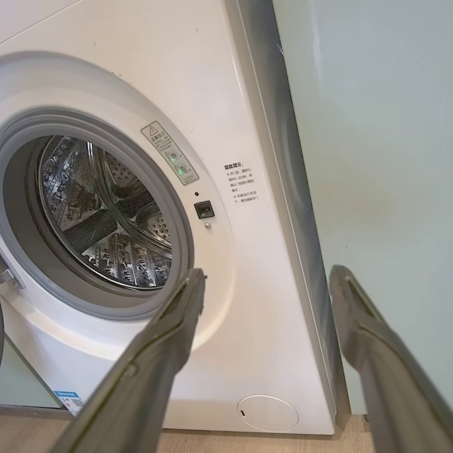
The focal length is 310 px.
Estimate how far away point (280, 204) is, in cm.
36.2
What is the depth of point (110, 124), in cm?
36.9
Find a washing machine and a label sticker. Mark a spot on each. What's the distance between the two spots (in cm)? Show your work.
Washing machine: at (78, 121), depth ≈ 37.0 cm
Label sticker: at (154, 131), depth ≈ 36.3 cm
Difference in the image plane ≈ 9.6 cm
Depth difference = 37.0 − 36.3 = 0.7 cm
Distance = √(difference in the image plane² + depth difference²) = √(9.6² + 0.7²) = 9.6 cm
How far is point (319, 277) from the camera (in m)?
0.414
